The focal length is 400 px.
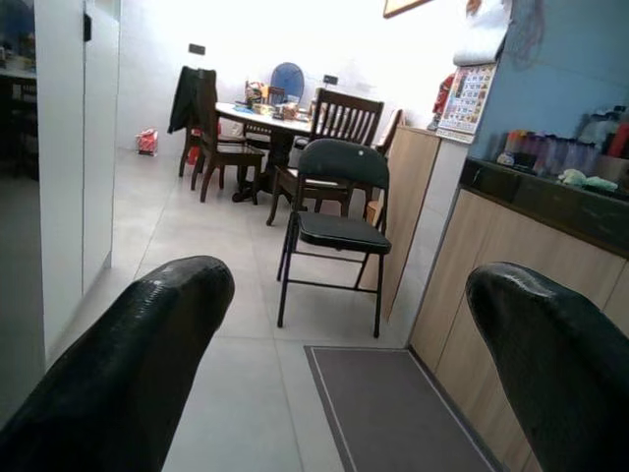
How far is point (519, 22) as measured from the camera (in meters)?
1.234

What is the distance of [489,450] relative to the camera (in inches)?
45.61

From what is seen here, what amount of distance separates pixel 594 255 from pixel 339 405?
815 mm

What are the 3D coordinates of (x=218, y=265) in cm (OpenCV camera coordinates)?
(-2.5, 0.8, 10.2)

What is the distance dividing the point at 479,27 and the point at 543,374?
1.576 meters

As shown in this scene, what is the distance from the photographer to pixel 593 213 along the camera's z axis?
951 millimetres

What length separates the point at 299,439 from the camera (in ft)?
3.546

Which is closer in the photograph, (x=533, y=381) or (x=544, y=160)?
(x=533, y=381)

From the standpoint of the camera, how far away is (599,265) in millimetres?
934

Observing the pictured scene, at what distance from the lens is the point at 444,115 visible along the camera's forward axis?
5.022ft

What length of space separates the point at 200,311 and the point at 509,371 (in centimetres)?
7.0

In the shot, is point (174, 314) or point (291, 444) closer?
point (174, 314)

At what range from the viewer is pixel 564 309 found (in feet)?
0.242

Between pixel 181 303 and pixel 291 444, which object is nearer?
pixel 181 303

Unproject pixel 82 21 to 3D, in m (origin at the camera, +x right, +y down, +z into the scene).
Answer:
(-0.642, -0.586, 1.068)

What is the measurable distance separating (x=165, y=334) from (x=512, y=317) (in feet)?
0.233

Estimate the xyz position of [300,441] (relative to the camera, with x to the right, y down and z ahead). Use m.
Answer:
(-0.047, 0.560, 1.078)

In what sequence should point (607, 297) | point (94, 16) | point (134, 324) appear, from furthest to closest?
point (94, 16), point (607, 297), point (134, 324)

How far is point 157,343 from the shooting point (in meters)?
0.067

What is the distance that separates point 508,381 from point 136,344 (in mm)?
78

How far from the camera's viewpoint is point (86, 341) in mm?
64

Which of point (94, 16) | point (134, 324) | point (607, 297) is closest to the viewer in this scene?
point (134, 324)
